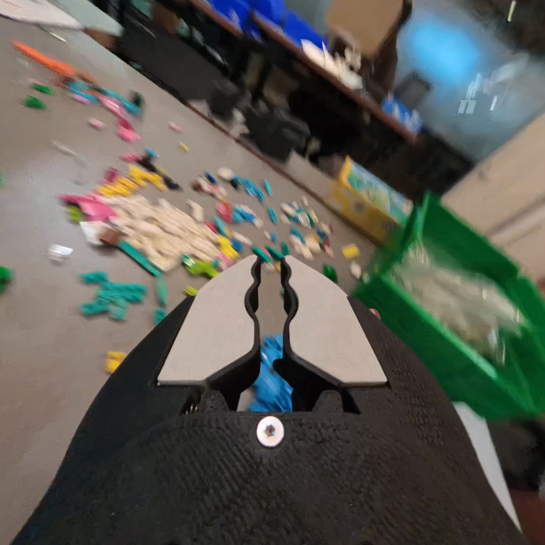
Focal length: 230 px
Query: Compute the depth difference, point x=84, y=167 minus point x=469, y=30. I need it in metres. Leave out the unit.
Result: -2.20
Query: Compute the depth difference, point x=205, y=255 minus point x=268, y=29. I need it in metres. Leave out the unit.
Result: -1.06
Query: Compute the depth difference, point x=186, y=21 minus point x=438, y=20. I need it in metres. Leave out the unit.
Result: -1.02
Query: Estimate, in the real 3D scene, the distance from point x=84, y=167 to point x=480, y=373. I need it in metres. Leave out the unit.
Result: 0.48
